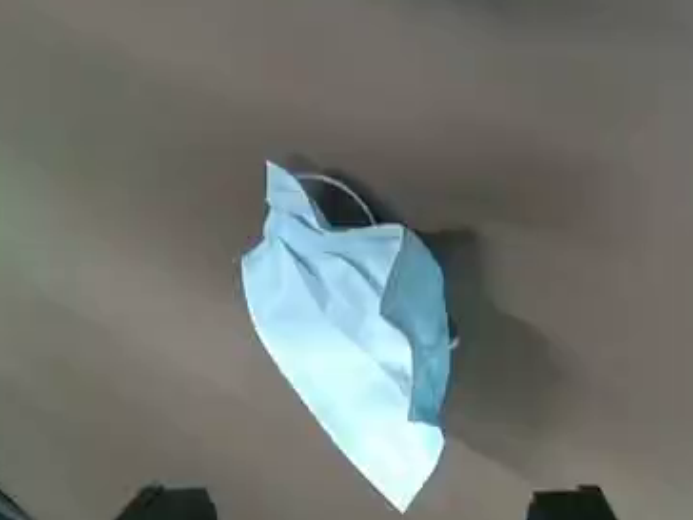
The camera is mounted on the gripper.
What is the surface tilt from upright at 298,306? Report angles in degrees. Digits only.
65
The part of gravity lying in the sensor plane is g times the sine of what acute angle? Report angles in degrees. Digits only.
42
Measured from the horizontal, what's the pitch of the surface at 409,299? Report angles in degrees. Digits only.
86
